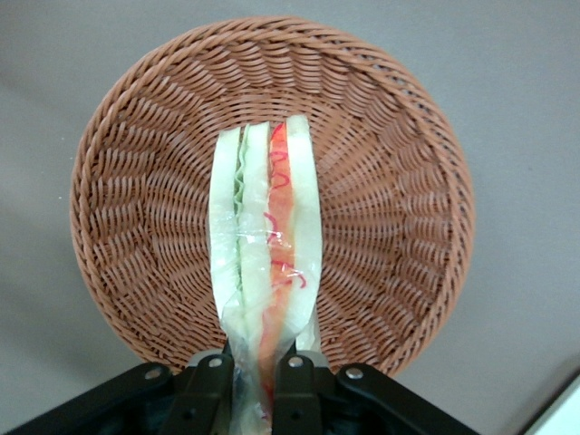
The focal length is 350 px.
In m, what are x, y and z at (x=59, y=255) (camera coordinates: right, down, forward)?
(-0.219, 0.031, 0.328)

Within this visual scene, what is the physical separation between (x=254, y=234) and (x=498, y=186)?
0.772 feet

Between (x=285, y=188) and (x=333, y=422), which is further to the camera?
(x=285, y=188)

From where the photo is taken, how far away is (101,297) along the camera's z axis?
0.27 m

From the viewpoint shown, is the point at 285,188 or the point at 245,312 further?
the point at 285,188

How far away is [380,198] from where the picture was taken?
11.05 inches

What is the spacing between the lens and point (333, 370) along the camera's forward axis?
28.9cm

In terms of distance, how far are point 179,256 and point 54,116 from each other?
15.9 cm

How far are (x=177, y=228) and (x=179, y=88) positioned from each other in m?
0.12

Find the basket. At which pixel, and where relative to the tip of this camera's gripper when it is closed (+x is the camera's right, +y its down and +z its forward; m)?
(398, 181), offset (0.096, -0.085, 0.116)

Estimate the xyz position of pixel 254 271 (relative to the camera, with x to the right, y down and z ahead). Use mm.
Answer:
(-15, 20, 141)

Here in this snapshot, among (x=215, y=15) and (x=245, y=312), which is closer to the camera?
(x=245, y=312)

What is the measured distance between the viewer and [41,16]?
0.914 ft

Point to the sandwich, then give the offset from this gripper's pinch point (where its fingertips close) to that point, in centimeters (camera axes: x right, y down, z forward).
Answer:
(265, 236), offset (0.1, -4.7, -1.6)

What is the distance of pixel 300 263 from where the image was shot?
0.14 m

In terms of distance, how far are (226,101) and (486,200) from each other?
0.744 ft

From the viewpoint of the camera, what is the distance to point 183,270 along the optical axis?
1.015ft

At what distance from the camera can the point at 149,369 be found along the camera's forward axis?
0.362ft

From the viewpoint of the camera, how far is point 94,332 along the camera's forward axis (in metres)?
0.35
